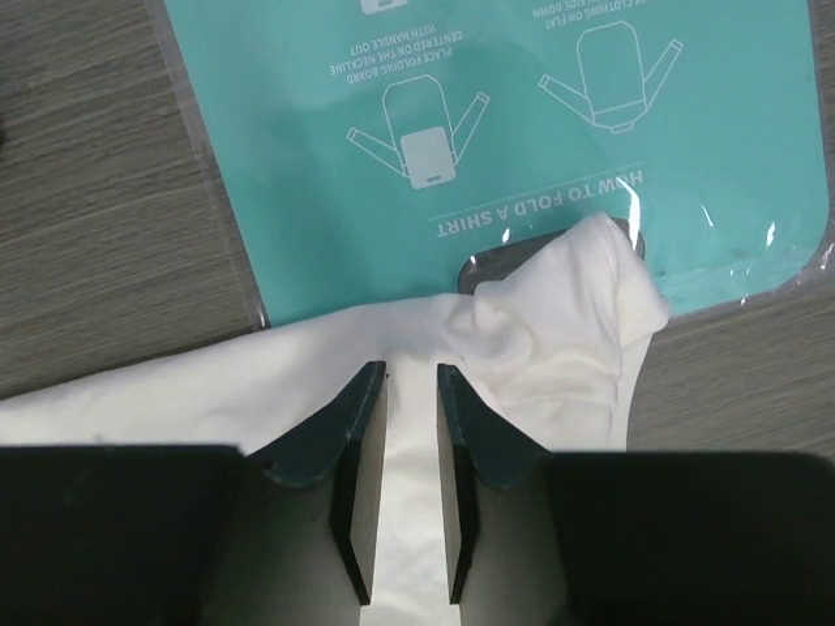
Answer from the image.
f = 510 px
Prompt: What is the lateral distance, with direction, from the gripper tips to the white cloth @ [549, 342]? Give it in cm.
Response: right by 5.6

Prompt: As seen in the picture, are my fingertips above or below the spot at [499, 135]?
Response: below

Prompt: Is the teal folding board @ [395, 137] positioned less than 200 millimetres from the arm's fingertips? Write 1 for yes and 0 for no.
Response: 1

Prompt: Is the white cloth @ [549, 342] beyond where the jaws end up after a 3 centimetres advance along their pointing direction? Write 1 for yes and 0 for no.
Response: 1

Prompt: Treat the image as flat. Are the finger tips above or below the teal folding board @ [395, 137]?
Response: below

